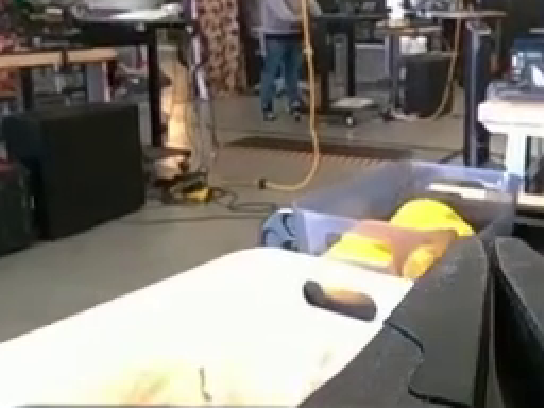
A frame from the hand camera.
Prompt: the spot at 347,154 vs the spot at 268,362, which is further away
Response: the spot at 347,154

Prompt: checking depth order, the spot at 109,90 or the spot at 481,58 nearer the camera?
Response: the spot at 481,58

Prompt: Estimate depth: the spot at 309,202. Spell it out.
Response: fifty-nine centimetres

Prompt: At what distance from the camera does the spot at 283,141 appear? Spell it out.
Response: five hundred seven centimetres

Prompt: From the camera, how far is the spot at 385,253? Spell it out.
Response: fifty centimetres

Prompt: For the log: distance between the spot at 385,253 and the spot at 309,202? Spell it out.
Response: eleven centimetres

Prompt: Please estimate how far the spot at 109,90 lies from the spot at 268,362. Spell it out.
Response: three hundred eighty-seven centimetres

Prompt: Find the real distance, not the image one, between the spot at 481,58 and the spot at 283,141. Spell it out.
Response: two hundred nineteen centimetres

